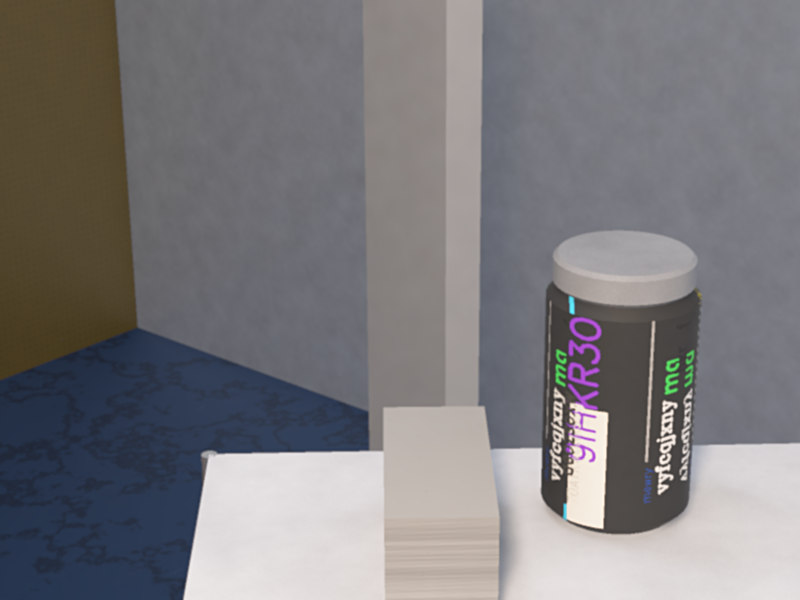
Operator: Measure the straight-line distance from the block at x=439, y=505 to the jar at x=620, y=381. In feet, please.
Robot: 0.3
Operator: Depth ordering question: the jar at x=620, y=381 in front of the point at x=752, y=94 relative to the camera? (yes/no)
Robot: Yes
Operator: The point at x=50, y=370 is further than the point at x=570, y=499 by how much (feet)?
Robot: 12.1
